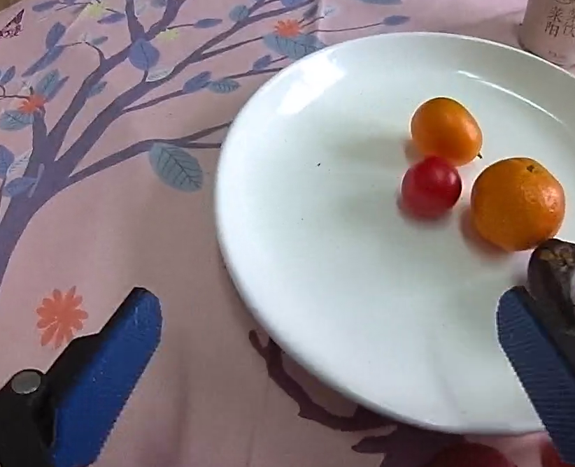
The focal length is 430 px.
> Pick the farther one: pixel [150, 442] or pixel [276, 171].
Pixel [276, 171]
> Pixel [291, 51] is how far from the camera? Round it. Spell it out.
Thirty-two centimetres
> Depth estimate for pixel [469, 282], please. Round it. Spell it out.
Nineteen centimetres
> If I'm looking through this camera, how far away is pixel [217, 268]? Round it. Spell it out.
Twenty-one centimetres
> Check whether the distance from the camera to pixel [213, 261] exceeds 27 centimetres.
No
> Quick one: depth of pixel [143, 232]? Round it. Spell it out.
Twenty-two centimetres
